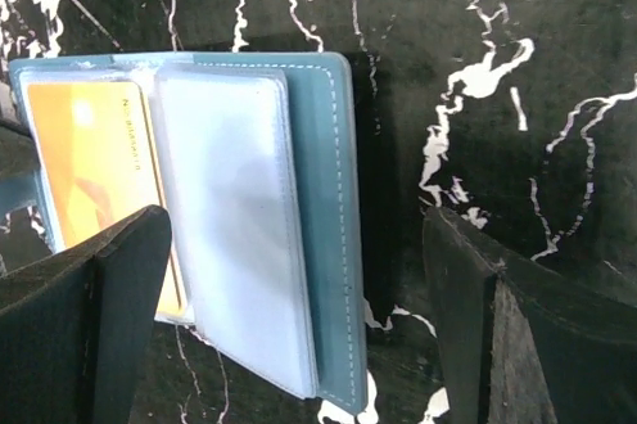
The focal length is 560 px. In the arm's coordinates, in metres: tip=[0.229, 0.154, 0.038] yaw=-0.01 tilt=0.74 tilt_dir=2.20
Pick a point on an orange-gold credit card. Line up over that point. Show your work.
Orange-gold credit card: pixel (87, 114)
Where the gripper would land: (293, 217)
Error right in the picture ~ -0.088 m
Error up in the picture ~ 0.016 m
Picture right, in the arm's axes = (cos(yaw), sin(yaw)) = (cos(-0.01), sin(-0.01)) = (1.000, -0.010)
Picture up, in the arm's axes = (-sin(yaw), cos(yaw)) = (0.010, 1.000)
Move = error right * picture right + error up * picture up = -0.088 * (1.000, -0.010) + 0.016 * (0.010, 1.000) = (-0.088, 0.017) m
Target = tip + move = (0.229, 0.154) + (-0.088, 0.017) = (0.141, 0.171) m
Distance to move = sqrt((-0.088)**2 + 0.017**2) = 0.090 m
Lined up already (within 0.02 m)? 0.090 >= 0.02, so no
